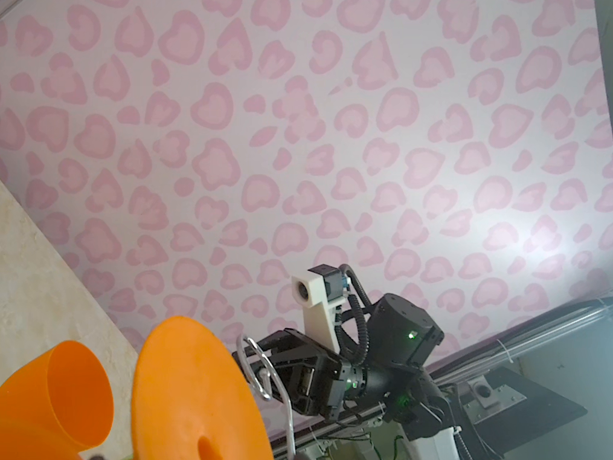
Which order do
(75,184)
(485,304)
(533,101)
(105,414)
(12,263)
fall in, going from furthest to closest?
(485,304) > (533,101) > (75,184) > (12,263) > (105,414)

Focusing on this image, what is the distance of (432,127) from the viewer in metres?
0.798

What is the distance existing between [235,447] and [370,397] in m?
0.412

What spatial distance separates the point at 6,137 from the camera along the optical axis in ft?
1.911

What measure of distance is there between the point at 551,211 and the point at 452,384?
0.386 metres

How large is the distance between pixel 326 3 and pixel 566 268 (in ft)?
2.300

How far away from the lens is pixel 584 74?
0.836 meters

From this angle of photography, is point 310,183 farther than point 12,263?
Yes

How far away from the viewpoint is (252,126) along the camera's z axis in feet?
2.304

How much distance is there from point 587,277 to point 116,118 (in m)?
0.977

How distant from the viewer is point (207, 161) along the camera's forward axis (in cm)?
70.1

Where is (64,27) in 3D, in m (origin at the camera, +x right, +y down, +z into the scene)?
(-0.366, -0.291, 0.554)

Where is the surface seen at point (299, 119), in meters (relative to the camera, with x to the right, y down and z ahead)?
(-0.020, -0.174, 0.722)

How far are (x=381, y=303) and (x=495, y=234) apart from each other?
50.1cm

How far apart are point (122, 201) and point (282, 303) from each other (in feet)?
1.256

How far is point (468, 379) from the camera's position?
3.330 ft

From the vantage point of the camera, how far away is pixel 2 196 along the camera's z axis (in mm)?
534

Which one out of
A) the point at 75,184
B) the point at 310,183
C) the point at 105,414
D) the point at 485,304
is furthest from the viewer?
the point at 485,304

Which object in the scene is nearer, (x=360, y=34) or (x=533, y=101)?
(x=360, y=34)

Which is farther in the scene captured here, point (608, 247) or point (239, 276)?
point (608, 247)

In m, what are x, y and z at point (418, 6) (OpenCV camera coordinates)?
(0.157, -0.319, 0.707)

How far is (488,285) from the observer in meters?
0.964

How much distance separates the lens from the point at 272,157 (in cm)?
73.4
